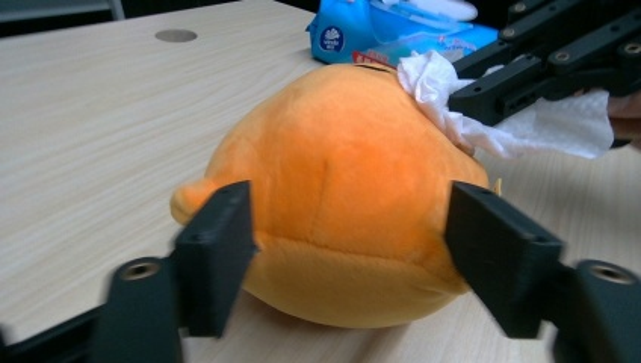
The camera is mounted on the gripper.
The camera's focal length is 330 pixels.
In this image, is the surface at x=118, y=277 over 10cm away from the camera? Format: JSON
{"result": false}
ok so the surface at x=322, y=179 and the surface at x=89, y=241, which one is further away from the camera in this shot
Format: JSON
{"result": "surface at x=89, y=241"}
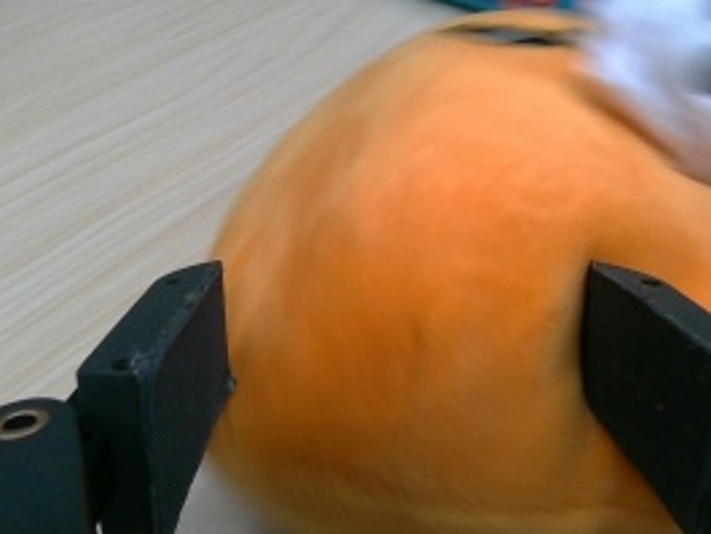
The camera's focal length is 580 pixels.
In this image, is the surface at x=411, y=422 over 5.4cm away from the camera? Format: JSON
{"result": true}
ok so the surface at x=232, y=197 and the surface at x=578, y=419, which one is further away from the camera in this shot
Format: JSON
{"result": "surface at x=232, y=197"}
